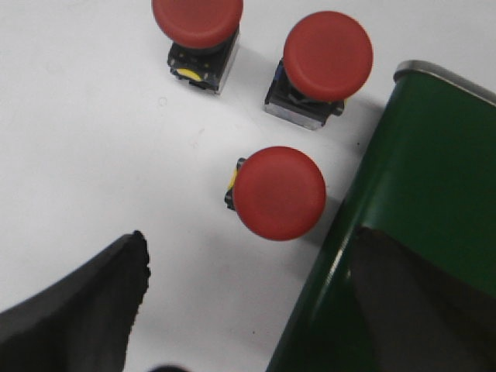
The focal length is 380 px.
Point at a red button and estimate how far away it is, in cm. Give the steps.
Location: (328, 58)
Edge pixels: (284, 56), (372, 56)
Apparent span = 372 - 284 = 88 px
Actual span ≈ 3.8 cm
Distance from the camera = focal length · actual span / apparent span = 380 · 3.8 / 88 = 16.4 cm
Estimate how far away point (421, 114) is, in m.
0.166
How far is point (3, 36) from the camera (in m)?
0.229
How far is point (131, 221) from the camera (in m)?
0.223
